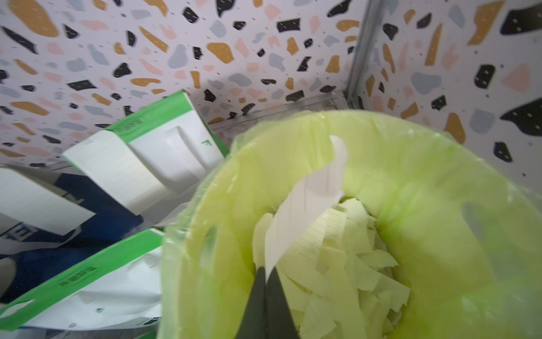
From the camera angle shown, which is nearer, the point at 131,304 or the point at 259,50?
the point at 131,304

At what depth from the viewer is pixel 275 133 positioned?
186 millimetres

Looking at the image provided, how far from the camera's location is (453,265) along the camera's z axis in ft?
0.610

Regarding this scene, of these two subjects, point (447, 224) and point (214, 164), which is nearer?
point (447, 224)

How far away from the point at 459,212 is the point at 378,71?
1.251 feet

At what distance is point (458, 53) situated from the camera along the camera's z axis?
266mm

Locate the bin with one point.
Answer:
(410, 146)

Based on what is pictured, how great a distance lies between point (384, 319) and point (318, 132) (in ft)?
0.857

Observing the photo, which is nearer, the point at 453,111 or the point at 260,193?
the point at 260,193

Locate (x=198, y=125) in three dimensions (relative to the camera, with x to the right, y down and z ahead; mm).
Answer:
(-115, -66, 316)

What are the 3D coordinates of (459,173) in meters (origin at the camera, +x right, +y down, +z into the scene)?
(0.163, 0.004, 0.160)

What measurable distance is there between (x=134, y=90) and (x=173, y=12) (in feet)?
0.719

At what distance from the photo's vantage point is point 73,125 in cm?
53.9

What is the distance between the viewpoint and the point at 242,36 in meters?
0.413

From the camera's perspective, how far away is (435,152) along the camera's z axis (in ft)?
0.541

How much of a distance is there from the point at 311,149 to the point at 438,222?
14.9cm

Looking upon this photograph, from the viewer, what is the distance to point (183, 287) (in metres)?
0.141

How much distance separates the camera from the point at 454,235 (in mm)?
182
